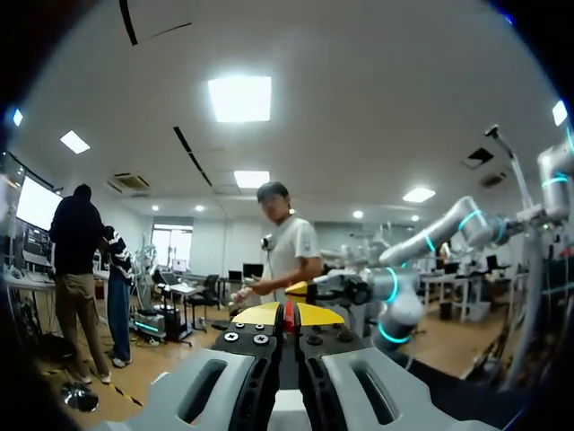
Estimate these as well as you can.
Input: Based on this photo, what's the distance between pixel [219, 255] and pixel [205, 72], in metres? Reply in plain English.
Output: They're about 4.28 m apart.
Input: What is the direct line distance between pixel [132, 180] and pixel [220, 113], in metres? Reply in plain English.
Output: Just about 2.67 m.
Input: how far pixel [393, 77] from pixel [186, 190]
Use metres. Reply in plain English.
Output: Straight line: 4.00 m.
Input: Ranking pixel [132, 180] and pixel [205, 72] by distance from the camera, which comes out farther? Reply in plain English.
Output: I think pixel [132, 180].
